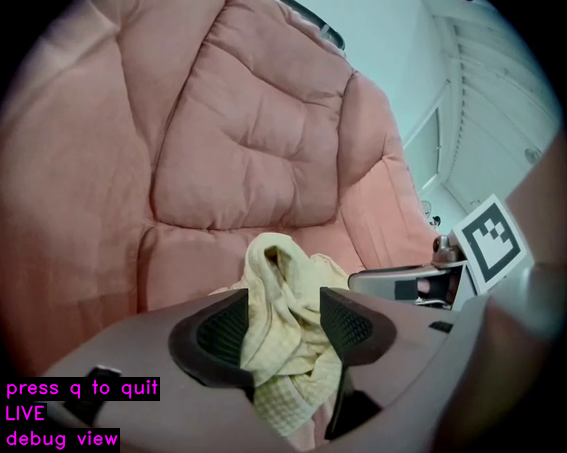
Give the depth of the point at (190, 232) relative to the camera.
16.3 cm.
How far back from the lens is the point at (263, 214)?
23.7 cm.
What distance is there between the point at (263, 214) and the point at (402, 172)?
34.6 cm.
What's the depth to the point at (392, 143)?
26.0 cm.
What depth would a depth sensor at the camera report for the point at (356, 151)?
28.6 cm.
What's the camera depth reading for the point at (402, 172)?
25.3 cm.
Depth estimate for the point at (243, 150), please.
19.3 cm.
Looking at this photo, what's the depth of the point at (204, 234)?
17.9 cm.
